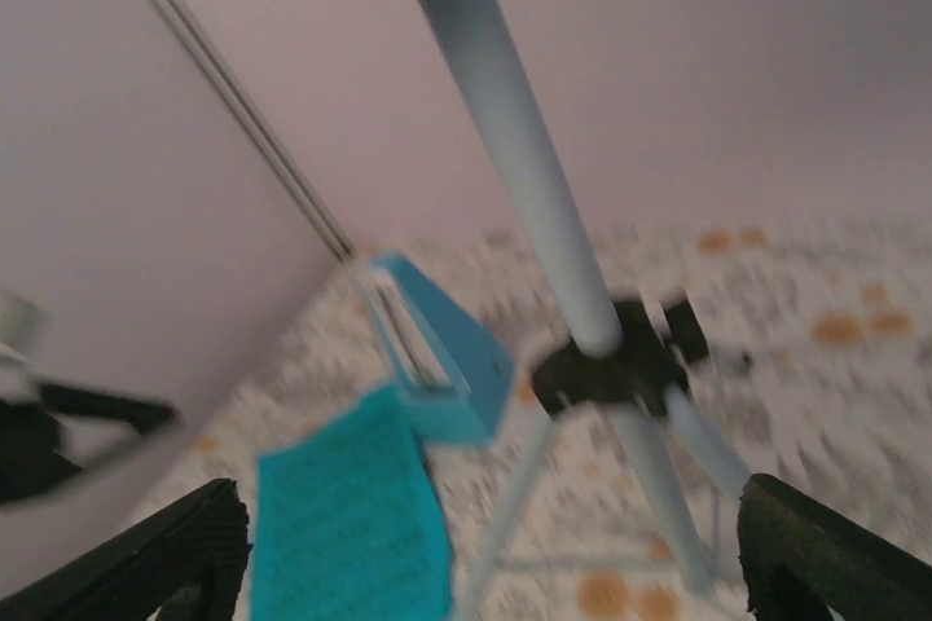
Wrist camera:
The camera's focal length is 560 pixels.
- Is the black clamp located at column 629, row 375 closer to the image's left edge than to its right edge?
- no
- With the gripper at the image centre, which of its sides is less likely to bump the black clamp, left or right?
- left
